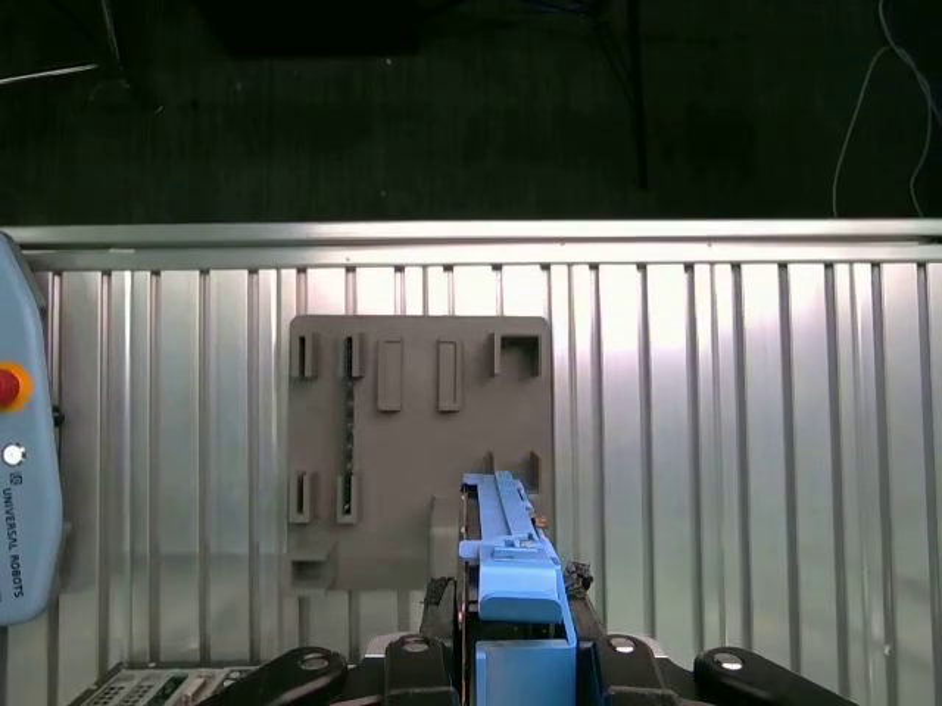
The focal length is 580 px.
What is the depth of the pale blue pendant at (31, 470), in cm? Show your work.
True span ≈ 25.9 cm
Edges: (31, 271), (31, 619)
Apparent span = 619 - 271 = 348 px
Distance from the camera = focal length × true span / apparent span = 580 × 25.9 / 348 = 43.2 cm
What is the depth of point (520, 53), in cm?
129.7
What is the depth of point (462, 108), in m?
1.291
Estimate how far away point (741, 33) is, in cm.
133.2
